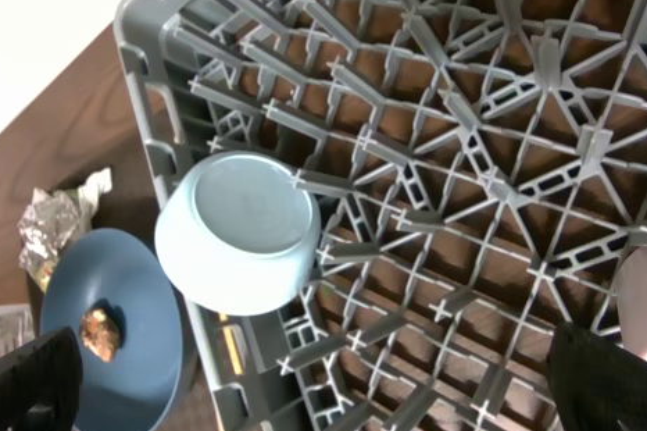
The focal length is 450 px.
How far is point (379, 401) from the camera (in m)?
0.339
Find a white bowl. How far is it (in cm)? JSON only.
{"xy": [238, 223], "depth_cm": 28.6}
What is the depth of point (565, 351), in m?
0.085
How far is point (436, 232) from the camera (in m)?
0.327
